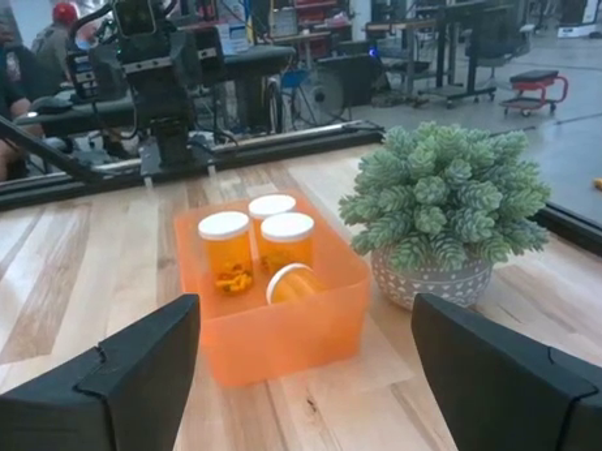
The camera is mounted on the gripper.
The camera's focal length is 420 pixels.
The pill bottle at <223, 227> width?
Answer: Approx. 37mm
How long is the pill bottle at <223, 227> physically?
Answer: Approx. 73mm
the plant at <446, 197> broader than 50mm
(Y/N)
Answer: Y
